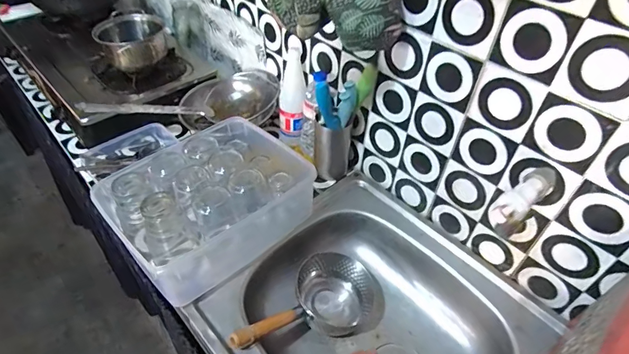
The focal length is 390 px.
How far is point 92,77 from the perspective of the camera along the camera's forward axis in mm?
1061

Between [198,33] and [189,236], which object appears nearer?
[189,236]

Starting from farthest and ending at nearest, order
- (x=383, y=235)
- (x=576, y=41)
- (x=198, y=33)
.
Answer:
(x=198, y=33) > (x=383, y=235) > (x=576, y=41)

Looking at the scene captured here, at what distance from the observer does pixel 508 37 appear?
55.9 cm

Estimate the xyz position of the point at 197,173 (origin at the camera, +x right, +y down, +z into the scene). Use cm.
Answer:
(-25.3, -0.7, 83.5)

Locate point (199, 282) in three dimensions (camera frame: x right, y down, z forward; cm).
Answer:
(-21.6, 19.7, 72.5)

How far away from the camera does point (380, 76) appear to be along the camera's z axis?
781 millimetres

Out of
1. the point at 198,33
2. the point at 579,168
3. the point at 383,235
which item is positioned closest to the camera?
the point at 579,168

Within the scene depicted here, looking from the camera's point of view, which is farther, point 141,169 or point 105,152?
point 105,152

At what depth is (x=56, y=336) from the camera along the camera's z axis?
4.965ft

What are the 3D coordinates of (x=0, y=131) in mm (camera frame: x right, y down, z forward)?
(-1852, -267, 2288)

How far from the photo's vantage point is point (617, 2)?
0.446 metres

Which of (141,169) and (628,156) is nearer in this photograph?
(628,156)

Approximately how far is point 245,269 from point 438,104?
0.489 metres

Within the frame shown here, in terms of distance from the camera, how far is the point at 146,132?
103.5 centimetres

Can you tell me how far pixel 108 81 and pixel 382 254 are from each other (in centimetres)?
85.9

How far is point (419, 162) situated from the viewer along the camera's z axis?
821 millimetres

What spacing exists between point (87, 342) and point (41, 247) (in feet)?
2.019

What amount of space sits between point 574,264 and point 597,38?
371 mm

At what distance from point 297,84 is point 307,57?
0.074 m

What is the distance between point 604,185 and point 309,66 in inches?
25.30

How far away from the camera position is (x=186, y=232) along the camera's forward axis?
0.772m

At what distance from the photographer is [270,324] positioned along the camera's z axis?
2.302ft
